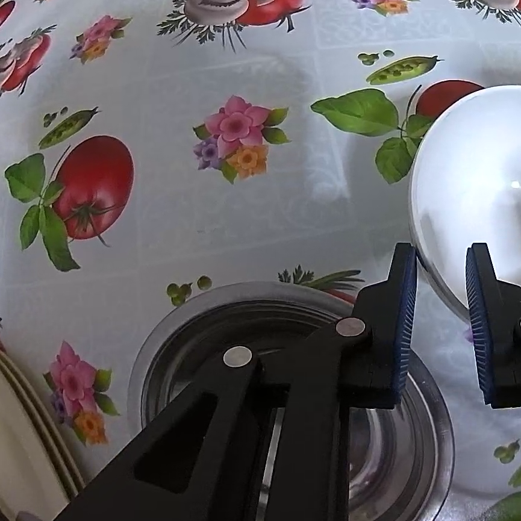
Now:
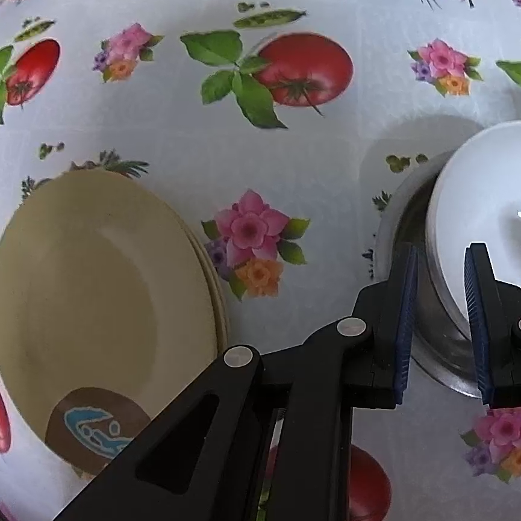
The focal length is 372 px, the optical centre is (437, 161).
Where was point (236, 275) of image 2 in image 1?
[76, 424]
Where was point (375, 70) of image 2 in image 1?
[155, 168]
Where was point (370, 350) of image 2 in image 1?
on the gripper
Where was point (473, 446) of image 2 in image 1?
out of view
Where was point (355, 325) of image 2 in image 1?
on the gripper
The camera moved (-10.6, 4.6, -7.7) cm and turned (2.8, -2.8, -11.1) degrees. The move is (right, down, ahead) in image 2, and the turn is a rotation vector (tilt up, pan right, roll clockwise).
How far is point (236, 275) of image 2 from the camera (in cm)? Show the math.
Match in image 1: (76, 424)
Lens distortion: too large to triangulate
Estimated depth ≈ 16.0 cm
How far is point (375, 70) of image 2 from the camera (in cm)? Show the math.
Match in image 1: (155, 168)
Lens distortion: too large to triangulate
Estimated depth ≈ 25.0 cm
